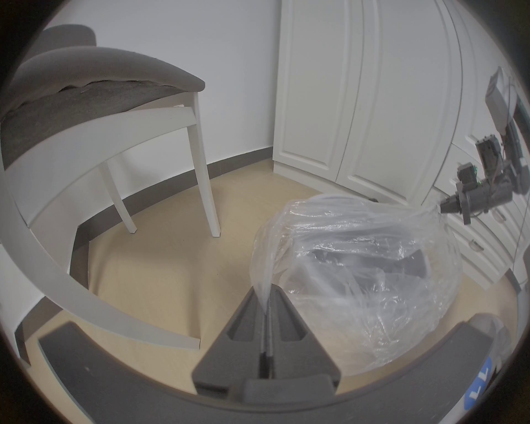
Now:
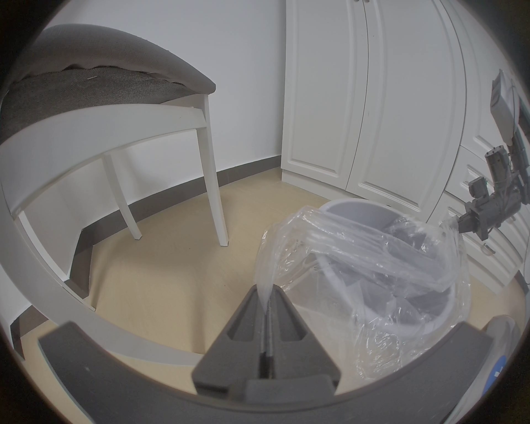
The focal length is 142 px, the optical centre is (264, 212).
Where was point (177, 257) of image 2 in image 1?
[171, 249]
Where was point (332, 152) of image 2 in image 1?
[323, 145]
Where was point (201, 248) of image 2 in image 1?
[194, 240]
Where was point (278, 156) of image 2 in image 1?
[270, 147]
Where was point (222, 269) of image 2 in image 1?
[214, 259]
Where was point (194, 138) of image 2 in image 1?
[184, 134]
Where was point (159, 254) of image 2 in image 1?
[154, 247]
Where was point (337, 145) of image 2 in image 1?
[328, 138]
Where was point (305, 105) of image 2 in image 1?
[297, 98]
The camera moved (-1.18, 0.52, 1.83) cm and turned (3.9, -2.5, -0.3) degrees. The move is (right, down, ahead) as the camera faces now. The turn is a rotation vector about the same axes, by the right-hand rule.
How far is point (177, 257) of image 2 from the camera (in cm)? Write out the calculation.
In image 1: (171, 249)
Lens distortion: too large to triangulate
Estimated depth ≈ 40.0 cm
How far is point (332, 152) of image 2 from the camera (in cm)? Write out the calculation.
In image 1: (323, 145)
Lens distortion: too large to triangulate
Estimated depth ≈ 58.8 cm
